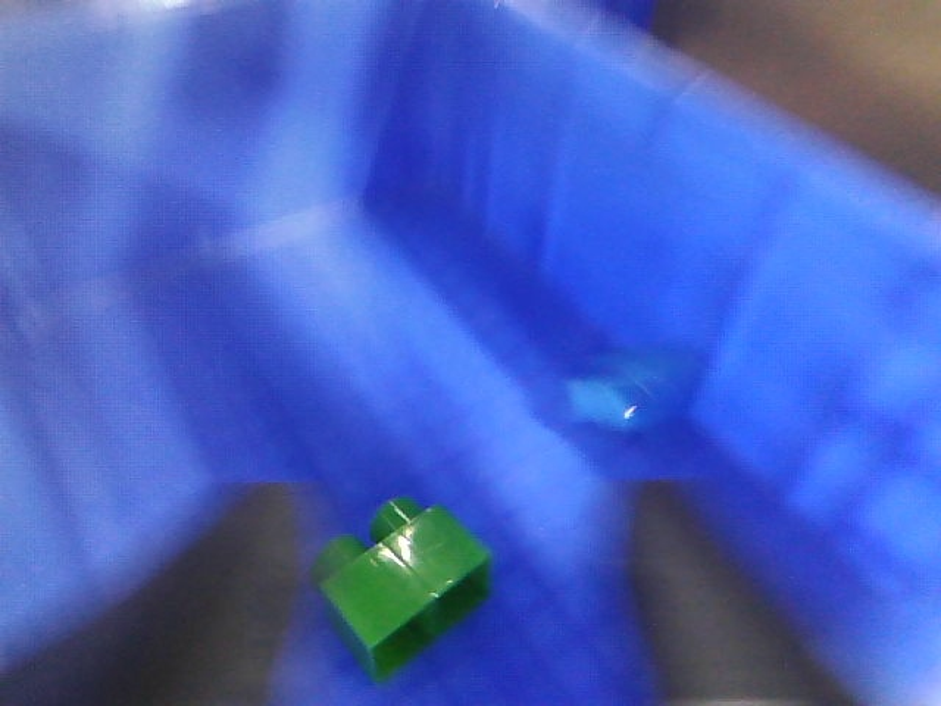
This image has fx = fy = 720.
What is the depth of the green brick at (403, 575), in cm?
27.2
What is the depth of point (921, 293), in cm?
25.8
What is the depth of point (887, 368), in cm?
28.1
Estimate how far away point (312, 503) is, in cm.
34.1
